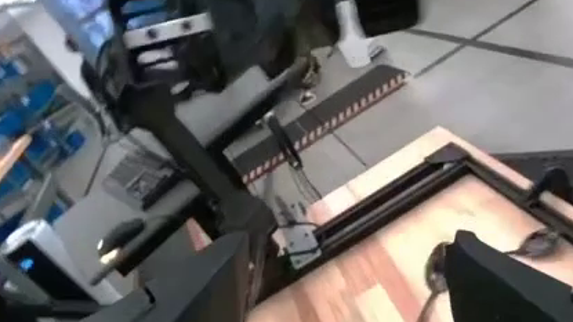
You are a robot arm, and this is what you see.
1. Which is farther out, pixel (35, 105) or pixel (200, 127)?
Pixel (35, 105).
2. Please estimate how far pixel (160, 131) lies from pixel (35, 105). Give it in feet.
15.6ft.
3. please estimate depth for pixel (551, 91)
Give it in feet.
7.1ft.
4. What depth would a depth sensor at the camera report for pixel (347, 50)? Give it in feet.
12.0ft.
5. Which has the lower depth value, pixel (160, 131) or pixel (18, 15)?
Pixel (160, 131).
